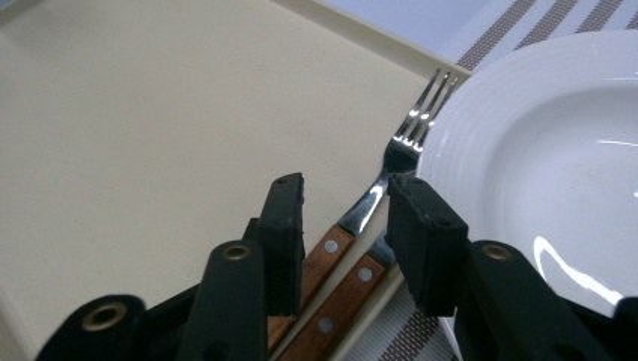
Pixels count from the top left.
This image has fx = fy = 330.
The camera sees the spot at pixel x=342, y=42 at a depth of 22.6 centimeters.
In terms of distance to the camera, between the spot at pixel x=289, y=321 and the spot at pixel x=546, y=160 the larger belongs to the spot at pixel x=546, y=160.
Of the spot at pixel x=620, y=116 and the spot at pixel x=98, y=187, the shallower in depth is the spot at pixel x=620, y=116.
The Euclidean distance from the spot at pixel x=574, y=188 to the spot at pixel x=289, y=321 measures 14.8 centimeters.
